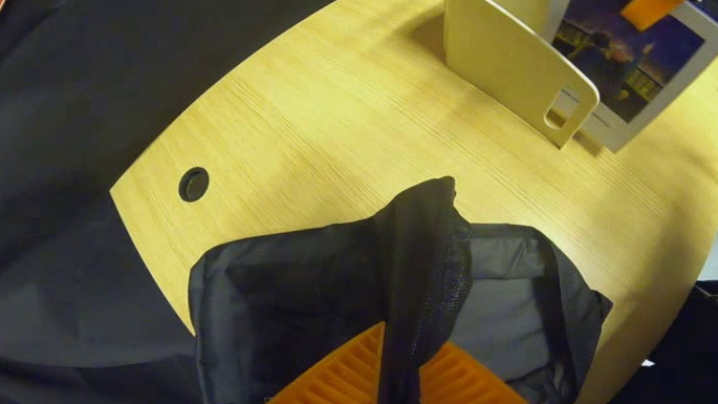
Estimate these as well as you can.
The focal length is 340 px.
- Depth estimate for the spot at x=372, y=191, please. (Unit: mm)
- 411 mm.
- From the spot at x=372, y=191, how far is the spot at x=270, y=162 (mm)?
- 152 mm.
- Tell me how far into the scene the spot at x=270, y=162 sits, measured from the camera. (Unit: mm)
- 451 mm.
